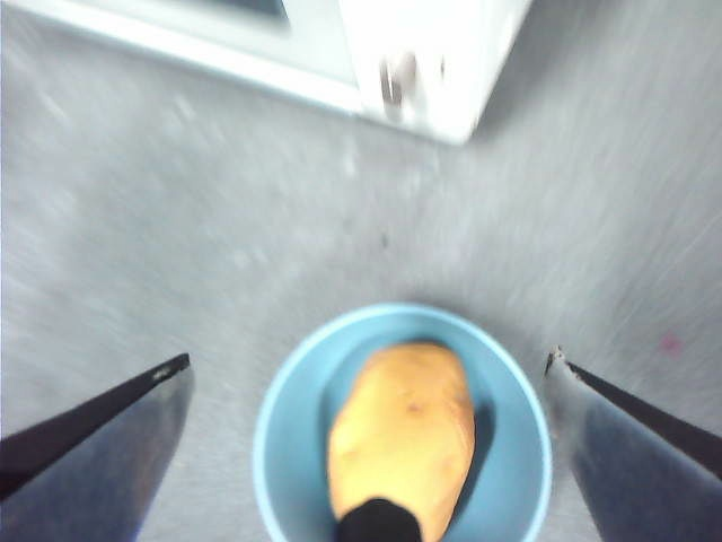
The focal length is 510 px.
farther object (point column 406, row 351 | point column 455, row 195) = Point column 455, row 195.
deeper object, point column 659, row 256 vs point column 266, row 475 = Point column 659, row 256.
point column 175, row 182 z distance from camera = 0.331 metres.
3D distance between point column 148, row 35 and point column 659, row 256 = 0.334 metres.
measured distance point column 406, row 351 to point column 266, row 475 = 0.080 metres.
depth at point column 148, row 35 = 0.327 metres.
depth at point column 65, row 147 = 0.350 metres.
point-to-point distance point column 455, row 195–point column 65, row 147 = 0.266 metres.
